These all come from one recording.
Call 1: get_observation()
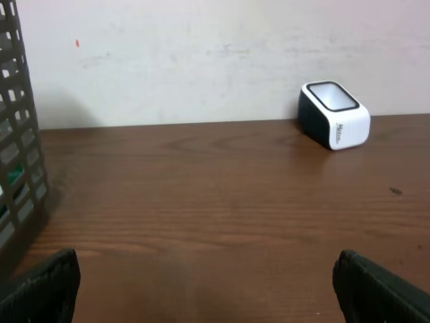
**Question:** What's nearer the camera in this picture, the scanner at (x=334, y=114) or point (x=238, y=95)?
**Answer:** It looks like the scanner at (x=334, y=114) is nearer.

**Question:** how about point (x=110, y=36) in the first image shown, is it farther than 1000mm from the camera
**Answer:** nope

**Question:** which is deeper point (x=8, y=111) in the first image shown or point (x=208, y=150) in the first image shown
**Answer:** point (x=208, y=150) in the first image shown

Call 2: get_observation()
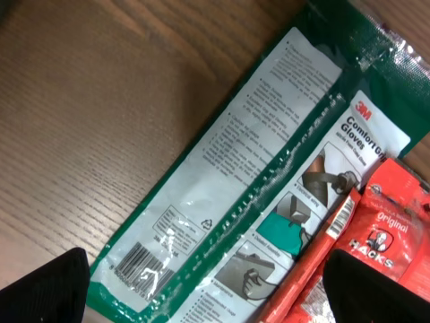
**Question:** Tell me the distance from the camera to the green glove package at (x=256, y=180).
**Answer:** That's 215mm.

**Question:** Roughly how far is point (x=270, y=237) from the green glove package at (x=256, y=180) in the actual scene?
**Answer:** Roughly 45mm in a straight line.

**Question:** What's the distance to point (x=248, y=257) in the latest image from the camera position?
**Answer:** Maybe 220mm.

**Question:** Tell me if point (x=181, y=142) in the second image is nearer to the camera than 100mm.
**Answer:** nope

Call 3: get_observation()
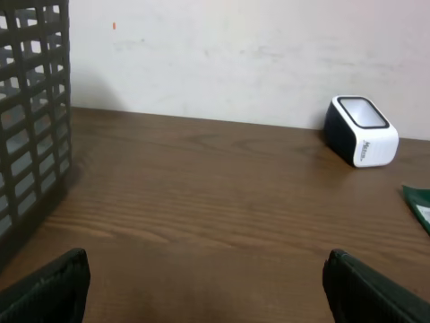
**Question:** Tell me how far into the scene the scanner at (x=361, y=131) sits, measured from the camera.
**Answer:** I'd say 479mm.

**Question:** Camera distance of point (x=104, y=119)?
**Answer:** Somewhere near 573mm.

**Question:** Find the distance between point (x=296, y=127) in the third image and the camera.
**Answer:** Depth: 628mm.

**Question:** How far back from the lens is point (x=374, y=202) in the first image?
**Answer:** It's about 389mm away.

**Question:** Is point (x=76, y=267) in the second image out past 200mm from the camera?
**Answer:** nope

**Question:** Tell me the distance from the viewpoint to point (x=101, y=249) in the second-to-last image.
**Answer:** I'd say 224mm.

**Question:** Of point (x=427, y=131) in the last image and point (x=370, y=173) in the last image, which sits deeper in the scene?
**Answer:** I'd go with point (x=427, y=131) in the last image.

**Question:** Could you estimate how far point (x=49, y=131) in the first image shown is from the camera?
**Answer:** I'd estimate 580mm.

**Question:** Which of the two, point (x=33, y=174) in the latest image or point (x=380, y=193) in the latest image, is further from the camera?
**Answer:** That would be point (x=380, y=193) in the latest image.

